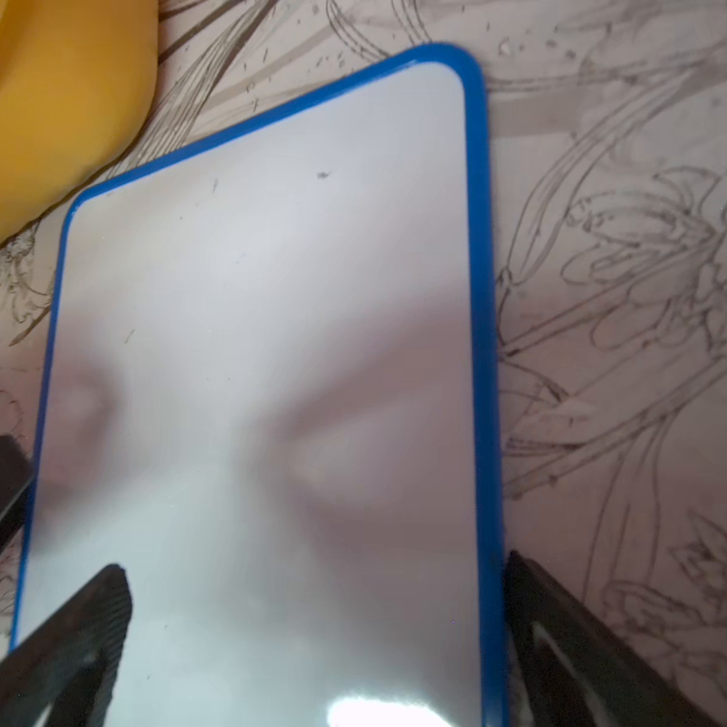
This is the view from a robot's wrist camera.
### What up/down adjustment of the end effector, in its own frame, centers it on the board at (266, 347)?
up by 25 mm

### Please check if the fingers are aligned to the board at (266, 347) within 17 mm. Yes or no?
no

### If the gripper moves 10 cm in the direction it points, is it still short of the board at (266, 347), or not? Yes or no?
no

